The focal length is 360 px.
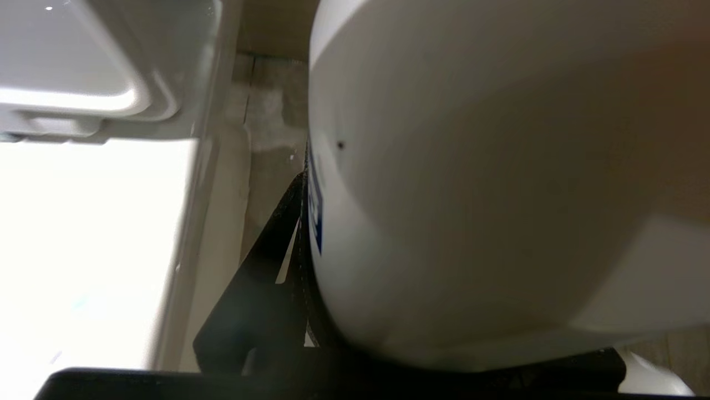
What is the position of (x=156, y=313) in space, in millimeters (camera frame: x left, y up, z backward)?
(105, -60, -185)

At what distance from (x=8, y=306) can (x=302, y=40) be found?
557mm

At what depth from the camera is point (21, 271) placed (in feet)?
0.587

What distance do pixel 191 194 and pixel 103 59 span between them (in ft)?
0.274

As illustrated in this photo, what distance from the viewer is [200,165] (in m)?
0.207

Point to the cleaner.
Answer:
[472,195]

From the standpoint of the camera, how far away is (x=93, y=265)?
184 millimetres

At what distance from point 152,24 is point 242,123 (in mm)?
525

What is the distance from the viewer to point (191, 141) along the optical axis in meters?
0.203

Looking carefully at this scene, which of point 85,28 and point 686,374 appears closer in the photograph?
point 85,28

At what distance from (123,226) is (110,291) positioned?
3.4cm

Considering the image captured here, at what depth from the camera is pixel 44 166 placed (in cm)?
18.9

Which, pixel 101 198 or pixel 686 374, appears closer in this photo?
pixel 101 198

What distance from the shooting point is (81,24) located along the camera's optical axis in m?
0.118

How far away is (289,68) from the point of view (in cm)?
68.5

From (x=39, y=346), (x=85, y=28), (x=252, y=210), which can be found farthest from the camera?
(x=252, y=210)

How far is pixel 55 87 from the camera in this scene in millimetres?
148

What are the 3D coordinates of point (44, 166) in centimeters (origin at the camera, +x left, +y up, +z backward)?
(16.7, 1.6, -18.9)
